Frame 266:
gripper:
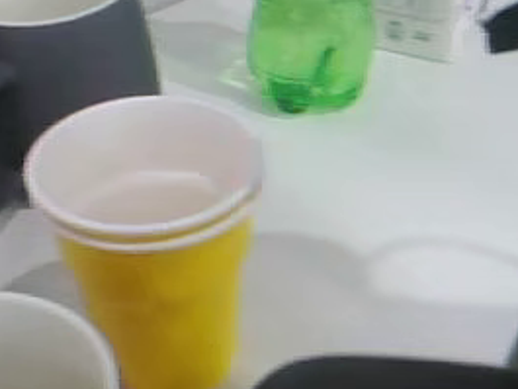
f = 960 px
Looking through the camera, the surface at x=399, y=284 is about 36.0 cm away.
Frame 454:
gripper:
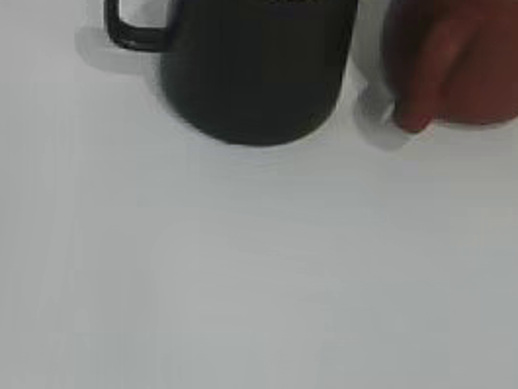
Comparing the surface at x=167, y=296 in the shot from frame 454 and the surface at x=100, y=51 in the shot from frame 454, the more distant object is the surface at x=100, y=51 in the shot from frame 454.
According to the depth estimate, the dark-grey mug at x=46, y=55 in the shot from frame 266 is 36.5 cm from the camera.
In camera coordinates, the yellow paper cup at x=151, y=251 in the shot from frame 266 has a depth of 26.7 cm.
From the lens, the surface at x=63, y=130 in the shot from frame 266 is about 30.2 cm away.
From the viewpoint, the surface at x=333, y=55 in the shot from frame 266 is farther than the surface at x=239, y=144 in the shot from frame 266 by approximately 14.6 cm.
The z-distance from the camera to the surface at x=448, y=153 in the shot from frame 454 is 47.4 cm.
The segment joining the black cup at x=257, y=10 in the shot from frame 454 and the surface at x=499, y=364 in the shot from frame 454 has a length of 17.4 cm.
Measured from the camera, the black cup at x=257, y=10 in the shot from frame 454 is 40.3 cm away.
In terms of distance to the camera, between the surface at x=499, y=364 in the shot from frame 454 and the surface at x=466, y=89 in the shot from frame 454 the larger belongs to the surface at x=466, y=89 in the shot from frame 454.
